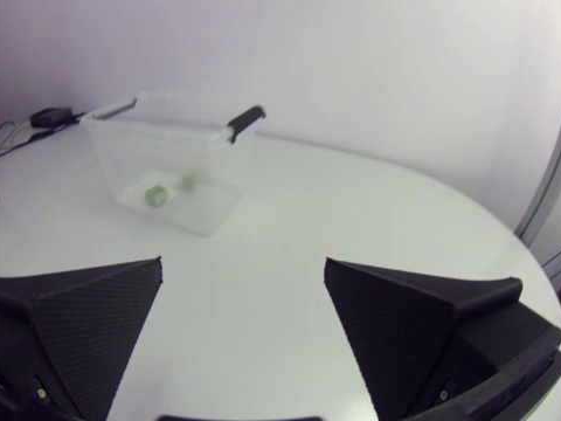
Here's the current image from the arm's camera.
viewer distance to the point at (138, 64) = 68.7 cm
line length the point at (247, 195) to the point at (386, 222) = 27.9 cm
camera proximity the point at (279, 138) vs the point at (291, 360) = The point at (291, 360)
